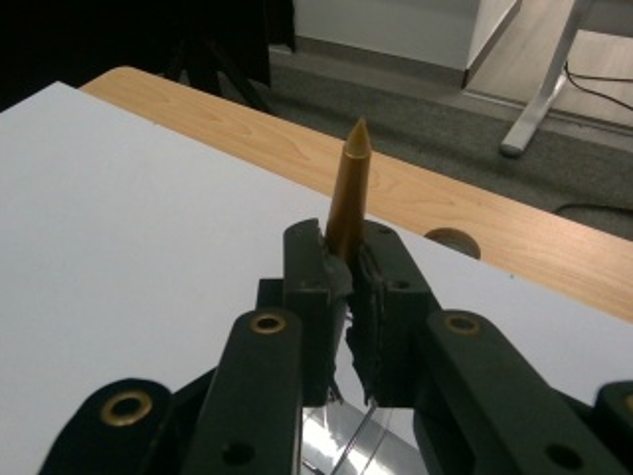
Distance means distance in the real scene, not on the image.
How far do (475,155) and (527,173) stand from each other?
16.0 centimetres

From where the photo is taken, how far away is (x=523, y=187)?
129.5 centimetres

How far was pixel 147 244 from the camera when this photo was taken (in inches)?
14.37

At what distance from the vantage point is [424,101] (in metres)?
1.594

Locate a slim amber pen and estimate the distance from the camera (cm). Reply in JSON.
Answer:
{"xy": [349, 189], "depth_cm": 8.8}

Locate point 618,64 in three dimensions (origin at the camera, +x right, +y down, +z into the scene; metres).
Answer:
(1.141, -0.657, 1.674)

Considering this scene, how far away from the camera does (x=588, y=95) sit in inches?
61.02

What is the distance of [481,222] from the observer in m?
0.389

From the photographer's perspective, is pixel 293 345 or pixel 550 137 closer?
pixel 293 345

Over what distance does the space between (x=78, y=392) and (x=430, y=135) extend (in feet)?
4.528

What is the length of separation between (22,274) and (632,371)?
1.492 ft

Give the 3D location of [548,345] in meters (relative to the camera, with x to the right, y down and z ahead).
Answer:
(0.153, 0.071, 0.290)

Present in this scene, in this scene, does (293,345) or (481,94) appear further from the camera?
(481,94)

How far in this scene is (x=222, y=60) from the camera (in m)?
1.451

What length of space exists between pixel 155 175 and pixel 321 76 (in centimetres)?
146.3

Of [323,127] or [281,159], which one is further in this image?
[323,127]

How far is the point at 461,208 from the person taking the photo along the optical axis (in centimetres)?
40.1

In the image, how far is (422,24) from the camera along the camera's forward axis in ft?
5.078
